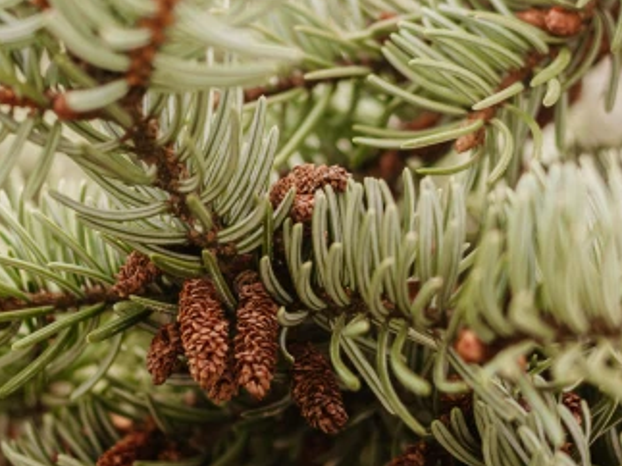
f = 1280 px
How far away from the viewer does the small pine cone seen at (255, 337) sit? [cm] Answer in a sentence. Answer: The small pine cone seen at (255, 337) lies at roughly 26 centimeters from the camera.
